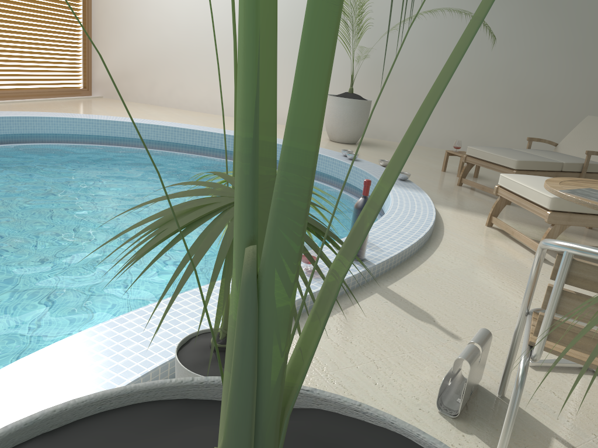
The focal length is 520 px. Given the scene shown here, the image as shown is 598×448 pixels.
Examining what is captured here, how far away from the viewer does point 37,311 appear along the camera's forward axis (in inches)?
99.7

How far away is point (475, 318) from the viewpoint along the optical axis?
2.46m

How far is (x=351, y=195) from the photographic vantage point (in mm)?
5568

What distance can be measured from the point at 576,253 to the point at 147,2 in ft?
29.7

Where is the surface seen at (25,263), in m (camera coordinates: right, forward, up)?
(-1.60, 3.03, -0.23)

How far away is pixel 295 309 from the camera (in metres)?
0.87

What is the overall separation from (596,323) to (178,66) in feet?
29.5

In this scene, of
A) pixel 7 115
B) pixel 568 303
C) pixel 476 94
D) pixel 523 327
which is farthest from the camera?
pixel 476 94

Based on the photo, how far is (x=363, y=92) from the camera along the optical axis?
8291 mm

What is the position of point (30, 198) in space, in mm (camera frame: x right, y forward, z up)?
(-2179, 4206, 211)

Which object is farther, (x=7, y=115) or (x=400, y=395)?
(x=7, y=115)

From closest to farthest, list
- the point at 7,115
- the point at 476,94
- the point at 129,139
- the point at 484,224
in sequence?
the point at 484,224 → the point at 7,115 → the point at 129,139 → the point at 476,94

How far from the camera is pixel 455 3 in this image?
7.64 meters

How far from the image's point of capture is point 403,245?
10.2 ft

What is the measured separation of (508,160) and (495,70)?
11.4 ft

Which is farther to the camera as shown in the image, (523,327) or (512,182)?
(512,182)

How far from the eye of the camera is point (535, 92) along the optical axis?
25.2 feet

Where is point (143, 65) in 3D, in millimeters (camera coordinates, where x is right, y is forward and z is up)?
(-2729, 9080, 2790)

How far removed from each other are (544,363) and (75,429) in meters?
1.96

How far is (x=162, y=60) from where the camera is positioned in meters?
8.97

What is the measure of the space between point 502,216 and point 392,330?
8.67 feet

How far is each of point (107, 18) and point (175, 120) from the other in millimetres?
2851

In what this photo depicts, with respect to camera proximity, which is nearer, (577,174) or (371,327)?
(371,327)
